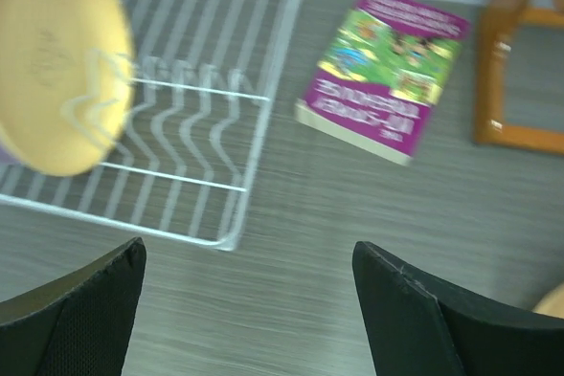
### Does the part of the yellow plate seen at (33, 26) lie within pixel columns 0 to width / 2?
yes

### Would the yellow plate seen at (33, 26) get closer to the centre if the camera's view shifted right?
no

